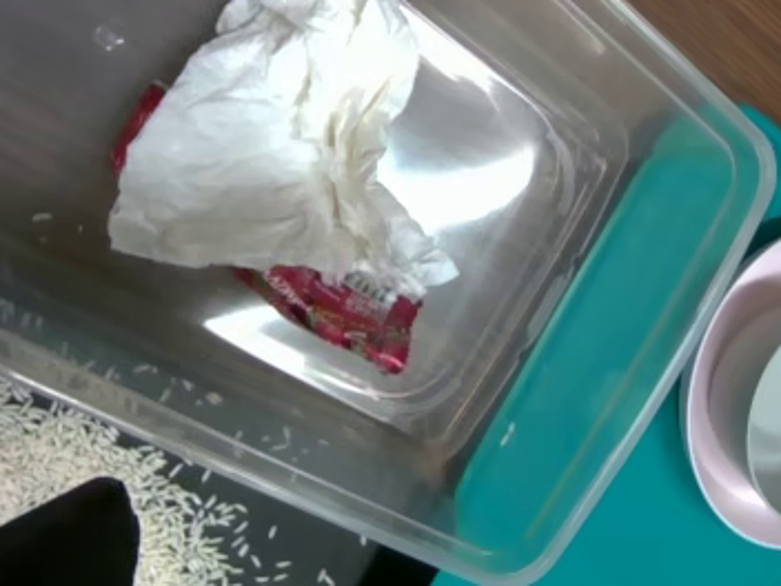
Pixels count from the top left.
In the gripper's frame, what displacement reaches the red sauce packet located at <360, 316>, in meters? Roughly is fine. Left 0.05m / down 0.07m / forward 0.17m
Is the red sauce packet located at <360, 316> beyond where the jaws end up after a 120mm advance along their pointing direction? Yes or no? Yes
